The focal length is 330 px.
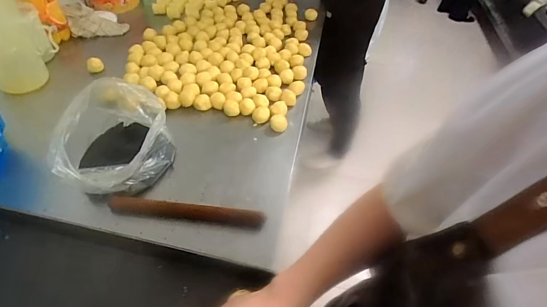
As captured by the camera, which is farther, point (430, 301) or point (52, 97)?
point (52, 97)

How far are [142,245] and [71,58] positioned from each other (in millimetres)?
737

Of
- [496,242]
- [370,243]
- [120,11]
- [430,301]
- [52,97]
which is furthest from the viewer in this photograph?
[120,11]

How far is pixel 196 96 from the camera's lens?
2.717 ft

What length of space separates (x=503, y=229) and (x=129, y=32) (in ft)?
3.919

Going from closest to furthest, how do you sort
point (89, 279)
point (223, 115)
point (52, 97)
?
point (89, 279), point (223, 115), point (52, 97)

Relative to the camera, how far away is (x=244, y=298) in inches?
15.88

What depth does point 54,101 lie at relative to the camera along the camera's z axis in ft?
2.985

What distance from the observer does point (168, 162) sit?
0.690 m

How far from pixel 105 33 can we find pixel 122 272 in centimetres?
81.2

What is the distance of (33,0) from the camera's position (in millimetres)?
872

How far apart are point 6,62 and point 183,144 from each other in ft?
1.537

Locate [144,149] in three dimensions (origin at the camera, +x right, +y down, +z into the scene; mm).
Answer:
(-243, -7, 630)

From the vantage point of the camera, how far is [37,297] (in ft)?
1.643

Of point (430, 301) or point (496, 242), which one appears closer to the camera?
point (496, 242)

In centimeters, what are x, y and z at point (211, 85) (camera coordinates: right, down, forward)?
(-16.2, -17.7, 86.5)

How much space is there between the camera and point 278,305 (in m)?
0.386

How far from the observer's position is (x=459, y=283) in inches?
8.89

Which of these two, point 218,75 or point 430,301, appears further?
point 218,75

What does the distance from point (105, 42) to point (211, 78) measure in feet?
1.382

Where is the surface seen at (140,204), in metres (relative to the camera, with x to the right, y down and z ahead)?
(-0.247, 0.095, 0.621)

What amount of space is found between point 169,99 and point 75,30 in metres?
0.467

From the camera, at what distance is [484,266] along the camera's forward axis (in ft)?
0.714
